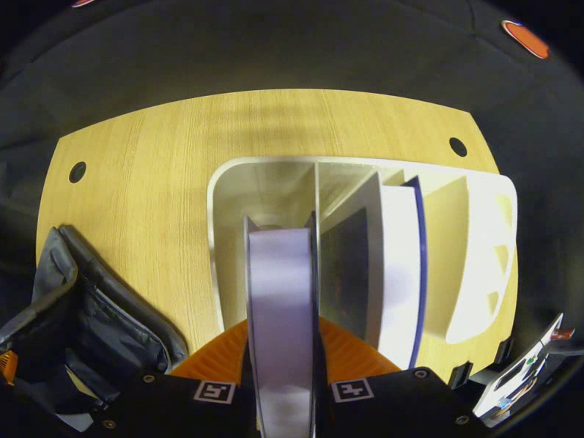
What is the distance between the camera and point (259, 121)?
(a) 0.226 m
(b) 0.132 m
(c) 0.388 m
(c) 0.388 m
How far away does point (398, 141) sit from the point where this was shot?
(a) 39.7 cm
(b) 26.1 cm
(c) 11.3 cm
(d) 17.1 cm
(a) 39.7 cm
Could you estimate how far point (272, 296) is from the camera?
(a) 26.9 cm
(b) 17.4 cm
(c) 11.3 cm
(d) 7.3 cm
(c) 11.3 cm
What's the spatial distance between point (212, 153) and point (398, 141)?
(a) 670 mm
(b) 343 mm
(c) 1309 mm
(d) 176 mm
(b) 343 mm
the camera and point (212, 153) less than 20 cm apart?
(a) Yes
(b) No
(b) No
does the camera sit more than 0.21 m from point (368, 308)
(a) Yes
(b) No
(b) No
